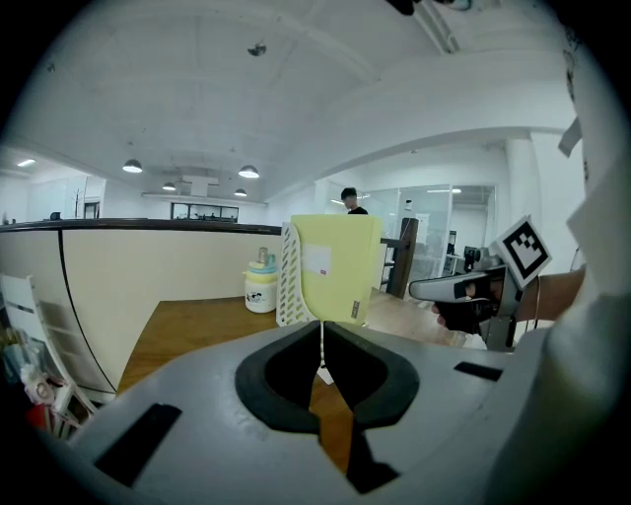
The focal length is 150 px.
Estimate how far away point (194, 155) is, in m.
3.152
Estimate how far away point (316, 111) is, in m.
2.335
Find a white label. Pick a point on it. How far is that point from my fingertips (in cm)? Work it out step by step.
Where the fingertips would meet: at (328, 317), depth ≈ 11.0 cm
White label: at (316, 256), depth ≈ 29.0 cm
Forward = object depth − fingertip depth = 29.0 − 11.0 = 18.0 cm
Right of the fingertips ≈ -1.0 cm
Down from the fingertips ≈ -3.9 cm
Total distance = √(forward² + right² + down²) = √(18.0² + (-1.0)² + (-3.9)²) = 18.4 cm
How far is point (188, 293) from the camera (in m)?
0.425
